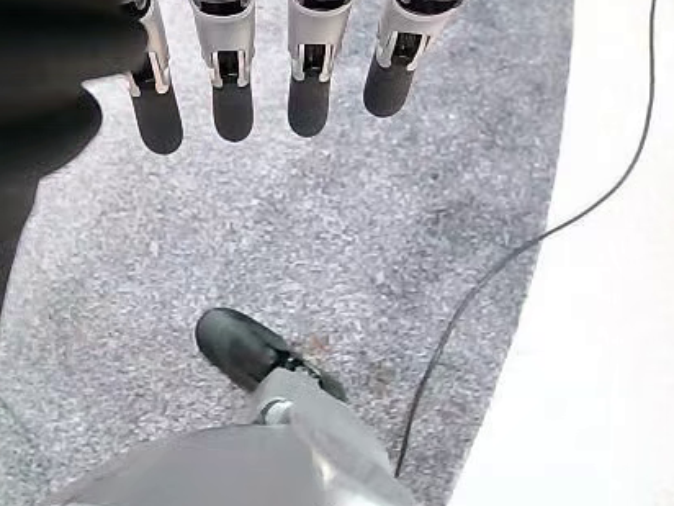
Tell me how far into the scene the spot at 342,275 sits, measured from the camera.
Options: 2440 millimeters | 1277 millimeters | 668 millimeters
668 millimeters
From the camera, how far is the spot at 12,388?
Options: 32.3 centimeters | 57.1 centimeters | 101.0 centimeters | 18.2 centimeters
57.1 centimeters
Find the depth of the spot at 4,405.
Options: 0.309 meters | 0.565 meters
0.565 meters
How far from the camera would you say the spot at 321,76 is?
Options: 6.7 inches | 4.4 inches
6.7 inches
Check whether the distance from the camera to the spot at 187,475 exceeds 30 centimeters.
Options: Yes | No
No
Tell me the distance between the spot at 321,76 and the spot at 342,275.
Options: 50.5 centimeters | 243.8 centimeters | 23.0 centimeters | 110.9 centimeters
50.5 centimeters
